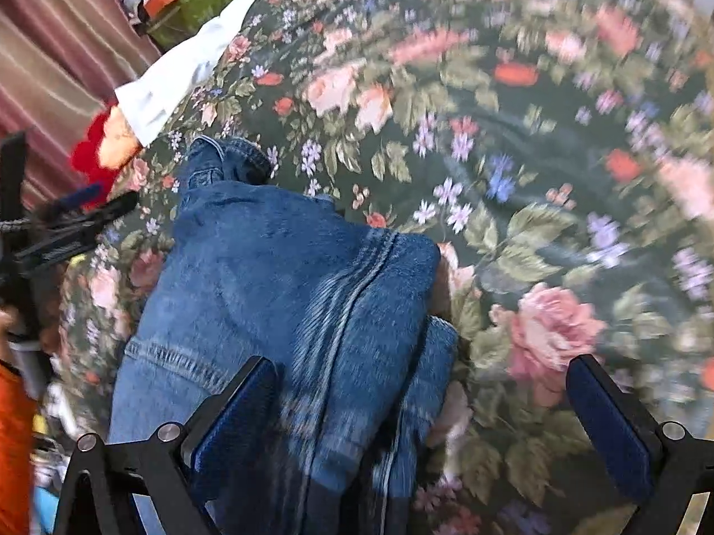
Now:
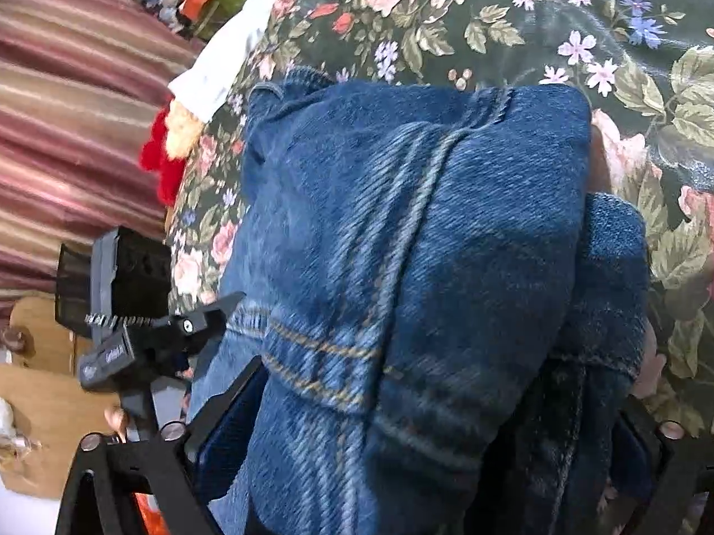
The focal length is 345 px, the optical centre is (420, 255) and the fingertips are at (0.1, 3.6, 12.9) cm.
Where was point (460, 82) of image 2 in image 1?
[360, 197]
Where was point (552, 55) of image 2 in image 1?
[428, 193]
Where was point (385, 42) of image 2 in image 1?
[312, 141]
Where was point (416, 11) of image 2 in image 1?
[342, 126]
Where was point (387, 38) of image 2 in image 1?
[314, 138]
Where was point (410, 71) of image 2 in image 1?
[326, 174]
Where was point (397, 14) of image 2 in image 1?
[328, 120]
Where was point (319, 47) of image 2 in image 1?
[258, 117]
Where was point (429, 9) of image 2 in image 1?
[352, 127]
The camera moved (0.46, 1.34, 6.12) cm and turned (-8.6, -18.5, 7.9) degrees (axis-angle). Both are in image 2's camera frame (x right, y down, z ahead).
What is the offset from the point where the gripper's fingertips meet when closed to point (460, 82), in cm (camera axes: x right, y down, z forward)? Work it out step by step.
Same point in image 1: (360, 197)
Lens distortion: too large to triangulate
Depth ≈ 14.5 cm
Right of the camera ≈ 1.9 cm
Down from the camera ≈ -8.1 cm
From the fingertips = (right, down, depth) - fingertips = (1.9, -8.1, 14.5) - (0.1, 3.6, 12.9) = (1.8, -11.7, 1.6) cm
Between the fingers? no
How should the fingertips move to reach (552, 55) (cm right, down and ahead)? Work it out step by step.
Same point in image 1: (428, 193)
Lens distortion: too large to triangulate
Depth ≈ 11.2 cm
Right of the camera ≈ 5.2 cm
Down from the camera ≈ -7.9 cm
From the fingertips = (right, down, depth) - fingertips = (5.2, -7.9, 11.2) - (0.1, 3.6, 12.9) = (5.1, -11.5, -1.7) cm
Between the fingers? no
